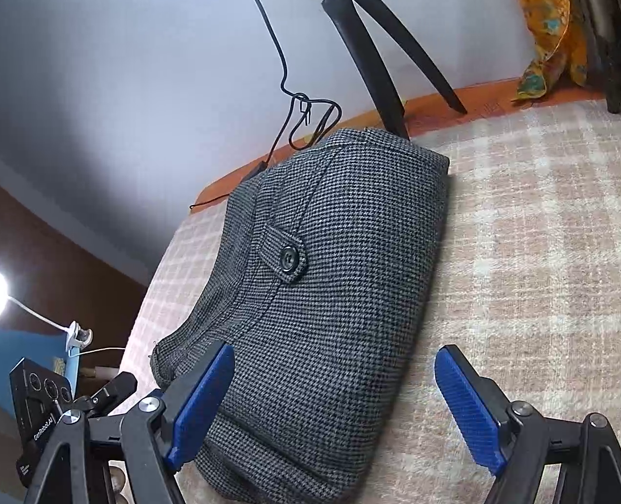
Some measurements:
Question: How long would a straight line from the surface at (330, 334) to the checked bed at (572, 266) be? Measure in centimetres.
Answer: It's about 14.3 cm.

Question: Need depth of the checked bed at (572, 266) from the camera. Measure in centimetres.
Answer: The camera is 11.7 cm from the checked bed at (572, 266).

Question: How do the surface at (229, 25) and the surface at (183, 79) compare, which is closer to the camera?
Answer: Pretty sure it's the surface at (229, 25).

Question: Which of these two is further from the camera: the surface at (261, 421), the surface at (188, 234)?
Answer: It would be the surface at (188, 234).

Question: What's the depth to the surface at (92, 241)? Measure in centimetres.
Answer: 129.8 cm, roughly.

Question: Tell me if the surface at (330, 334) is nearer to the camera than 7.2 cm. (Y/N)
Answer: N

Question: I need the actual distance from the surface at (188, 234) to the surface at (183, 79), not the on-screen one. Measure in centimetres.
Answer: Close to 27.0 cm.

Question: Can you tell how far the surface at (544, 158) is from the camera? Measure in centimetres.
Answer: About 15.8 cm.

